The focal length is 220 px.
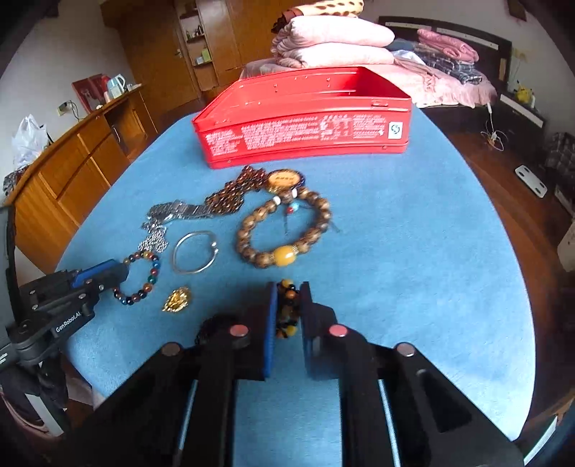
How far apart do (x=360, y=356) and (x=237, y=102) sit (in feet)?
1.364

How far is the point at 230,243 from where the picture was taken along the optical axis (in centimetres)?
17.6

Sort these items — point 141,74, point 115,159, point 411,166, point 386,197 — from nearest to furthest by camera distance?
point 386,197, point 411,166, point 115,159, point 141,74

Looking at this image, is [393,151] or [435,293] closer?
[435,293]

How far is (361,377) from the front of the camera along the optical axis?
53 mm

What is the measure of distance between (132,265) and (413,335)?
0.246 metres

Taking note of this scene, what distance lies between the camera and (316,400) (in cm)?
9.5

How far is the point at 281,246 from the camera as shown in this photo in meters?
0.153

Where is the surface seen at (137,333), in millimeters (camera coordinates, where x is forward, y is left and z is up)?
(133, 121, -79)

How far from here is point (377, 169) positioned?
8.14 inches

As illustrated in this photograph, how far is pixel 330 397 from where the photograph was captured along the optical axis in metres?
0.095

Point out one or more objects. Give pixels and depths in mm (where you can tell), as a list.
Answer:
- red tin [306, 122]: 205 mm
- black-and-amber bead strand [288, 305]

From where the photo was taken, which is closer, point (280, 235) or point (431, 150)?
point (280, 235)

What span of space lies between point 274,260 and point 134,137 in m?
2.012

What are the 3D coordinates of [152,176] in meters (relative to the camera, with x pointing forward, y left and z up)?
(0.291, 0.213, 0.093)

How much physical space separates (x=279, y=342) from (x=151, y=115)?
8.353ft

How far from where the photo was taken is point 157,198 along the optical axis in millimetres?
245

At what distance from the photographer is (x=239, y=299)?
0.143 metres
